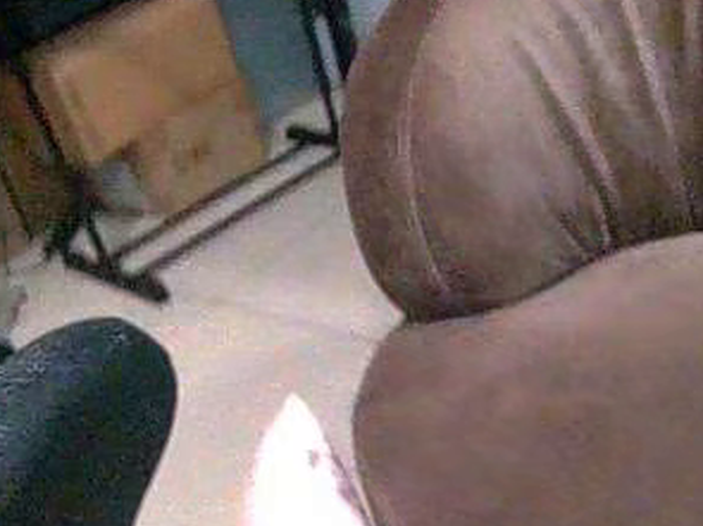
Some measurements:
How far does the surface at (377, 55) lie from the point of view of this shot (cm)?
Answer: 87.1 centimetres
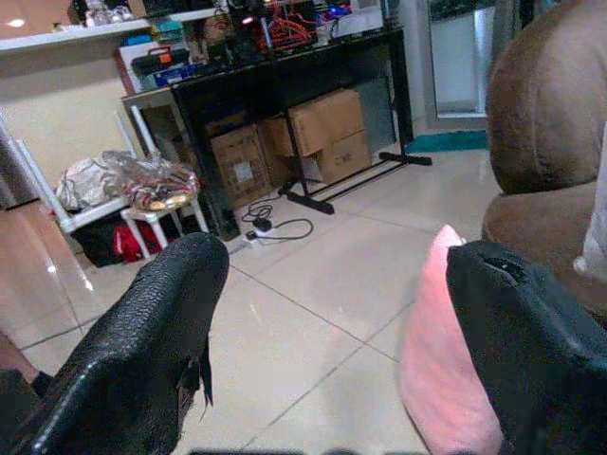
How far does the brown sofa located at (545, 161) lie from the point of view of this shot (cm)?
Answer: 69.0 centimetres
